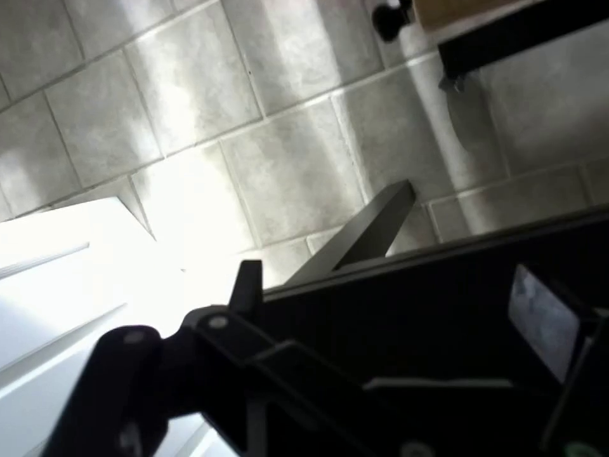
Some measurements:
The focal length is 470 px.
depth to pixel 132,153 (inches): 48
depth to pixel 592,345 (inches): 4
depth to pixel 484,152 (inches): 38
